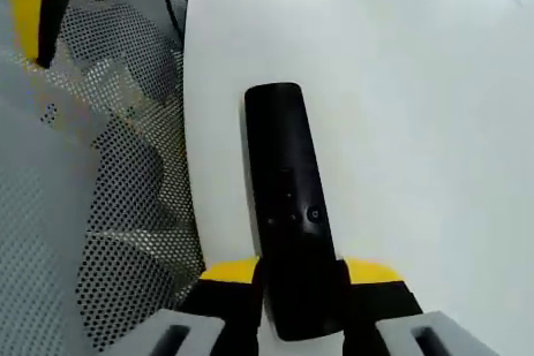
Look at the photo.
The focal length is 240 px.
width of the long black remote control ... 38 mm
